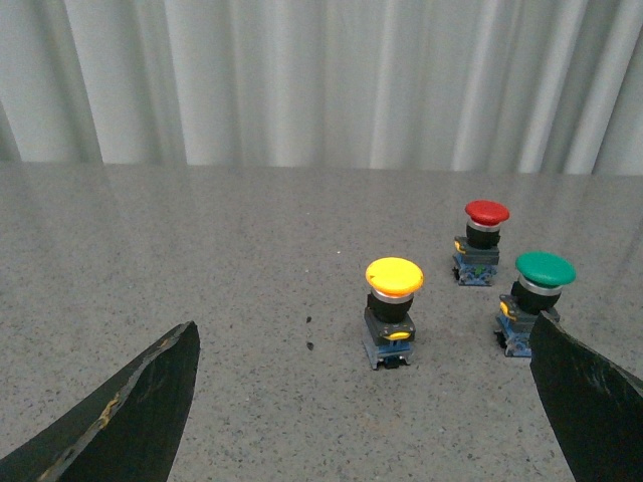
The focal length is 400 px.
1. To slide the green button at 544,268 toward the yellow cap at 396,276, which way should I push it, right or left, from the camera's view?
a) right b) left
b)
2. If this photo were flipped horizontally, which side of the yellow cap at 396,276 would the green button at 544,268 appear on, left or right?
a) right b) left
b)
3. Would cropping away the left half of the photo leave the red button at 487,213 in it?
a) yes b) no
a)
